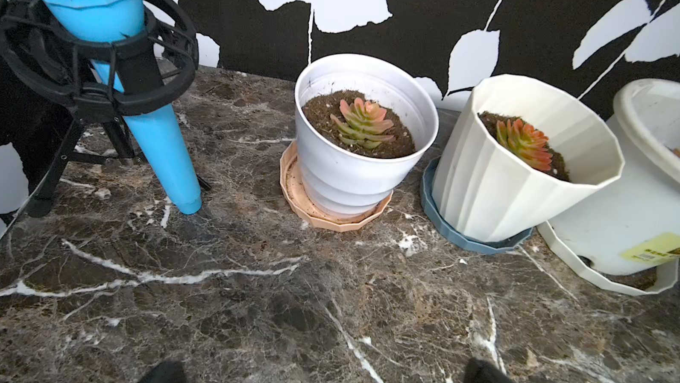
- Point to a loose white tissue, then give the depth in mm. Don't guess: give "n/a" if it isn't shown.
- n/a
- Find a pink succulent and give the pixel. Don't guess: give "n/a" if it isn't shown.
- (x=360, y=125)
